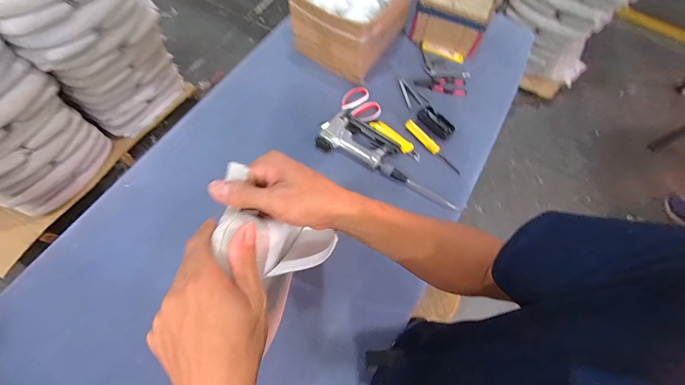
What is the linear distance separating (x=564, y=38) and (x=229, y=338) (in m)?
1.930

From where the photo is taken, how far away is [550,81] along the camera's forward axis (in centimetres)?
176.3

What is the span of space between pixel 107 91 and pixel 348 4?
1179 millimetres

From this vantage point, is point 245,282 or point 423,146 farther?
point 423,146

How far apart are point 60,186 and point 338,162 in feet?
4.233

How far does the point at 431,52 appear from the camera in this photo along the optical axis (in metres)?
0.922

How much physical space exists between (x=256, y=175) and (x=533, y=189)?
5.583 ft

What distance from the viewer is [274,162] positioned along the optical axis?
0.276 m

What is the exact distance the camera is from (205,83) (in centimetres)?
174.6

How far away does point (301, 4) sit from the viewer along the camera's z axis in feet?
2.424

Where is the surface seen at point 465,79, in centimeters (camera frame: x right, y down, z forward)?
(37.6, -34.4, 89.8)

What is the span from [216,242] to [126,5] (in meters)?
1.381

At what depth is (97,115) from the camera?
4.347 feet

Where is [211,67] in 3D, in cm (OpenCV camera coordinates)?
(-81.9, -77.9, 183.6)

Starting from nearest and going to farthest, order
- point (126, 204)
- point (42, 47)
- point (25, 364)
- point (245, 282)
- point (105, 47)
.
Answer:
point (245, 282) → point (25, 364) → point (126, 204) → point (42, 47) → point (105, 47)

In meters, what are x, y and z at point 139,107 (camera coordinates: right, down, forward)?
(-0.989, -0.415, 1.430)

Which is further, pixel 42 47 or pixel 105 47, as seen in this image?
pixel 105 47

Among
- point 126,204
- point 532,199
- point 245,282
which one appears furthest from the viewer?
point 532,199

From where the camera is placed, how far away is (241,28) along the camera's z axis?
1945 millimetres

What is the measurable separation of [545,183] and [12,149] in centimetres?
243.1

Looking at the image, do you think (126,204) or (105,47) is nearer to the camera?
(126,204)

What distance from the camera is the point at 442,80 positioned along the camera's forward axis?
0.880 meters

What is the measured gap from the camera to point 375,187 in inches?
31.48
